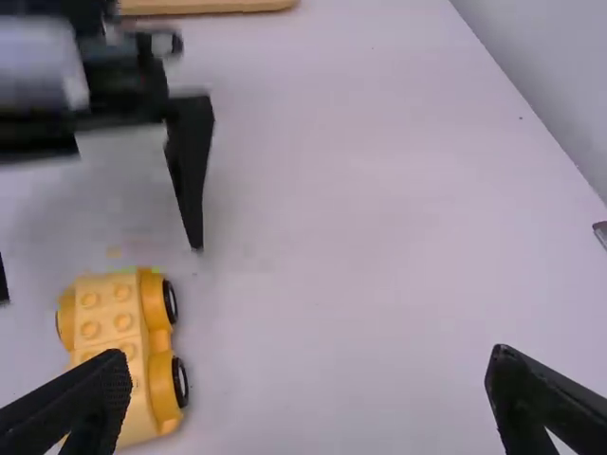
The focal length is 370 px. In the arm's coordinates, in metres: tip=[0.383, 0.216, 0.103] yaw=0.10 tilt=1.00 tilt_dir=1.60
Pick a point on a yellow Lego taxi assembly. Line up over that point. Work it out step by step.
Yellow Lego taxi assembly: pixel (125, 312)
Going straight down, the gripper lands at: (279, 417)
Error right in the picture ≈ -0.085 m
Error up in the picture ≈ 0.046 m
Picture right, in the arm's axes = (cos(yaw), sin(yaw)) = (cos(0.10), sin(0.10)) = (0.995, 0.100)
Picture up, in the arm's axes = (-sin(yaw), cos(yaw)) = (-0.100, 0.995)
Move = error right × picture right + error up × picture up = -0.085 × (0.995, 0.100) + 0.046 × (-0.100, 0.995) = (-0.089, 0.037) m
Goal = tip + move = (0.383, 0.216) + (-0.089, 0.037) = (0.294, 0.253) m
Distance to move = √((-0.089)² + 0.037²) = 0.096 m
Lined up before the move (within 0.02 m)? 0.096 ≥ 0.02, so no
